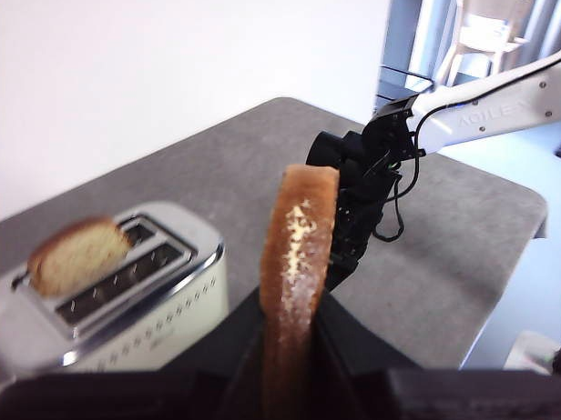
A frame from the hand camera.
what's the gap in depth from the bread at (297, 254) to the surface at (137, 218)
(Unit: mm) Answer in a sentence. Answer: Taking the bread at (297, 254) as the reference, the surface at (137, 218) is farther away by 437 mm.
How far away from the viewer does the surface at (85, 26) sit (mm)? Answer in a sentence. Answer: The camera is separated from the surface at (85, 26) by 750 mm.
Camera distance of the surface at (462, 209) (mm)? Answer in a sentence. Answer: Seen from the camera, the surface at (462, 209) lies at a depth of 866 mm.
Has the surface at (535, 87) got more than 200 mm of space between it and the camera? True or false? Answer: True.
